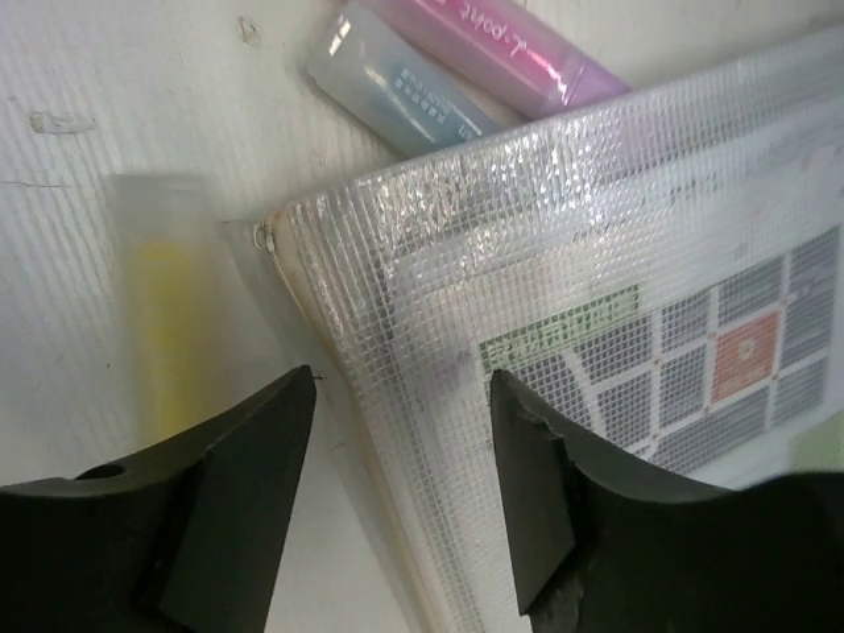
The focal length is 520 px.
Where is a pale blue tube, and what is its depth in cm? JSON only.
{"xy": [361, 65], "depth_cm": 13.8}
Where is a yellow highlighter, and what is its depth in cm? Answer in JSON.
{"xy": [165, 214], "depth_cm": 13.8}
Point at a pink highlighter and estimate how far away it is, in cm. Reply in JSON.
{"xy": [491, 40], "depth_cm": 14.0}
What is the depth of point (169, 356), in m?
0.148
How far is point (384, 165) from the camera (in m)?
0.153
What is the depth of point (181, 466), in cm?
7.8
